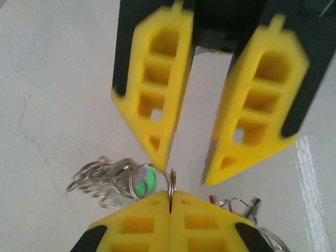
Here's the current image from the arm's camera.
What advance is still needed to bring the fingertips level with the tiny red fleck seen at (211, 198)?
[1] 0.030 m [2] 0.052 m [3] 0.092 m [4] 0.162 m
3
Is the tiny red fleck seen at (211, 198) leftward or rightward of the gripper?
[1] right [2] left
1
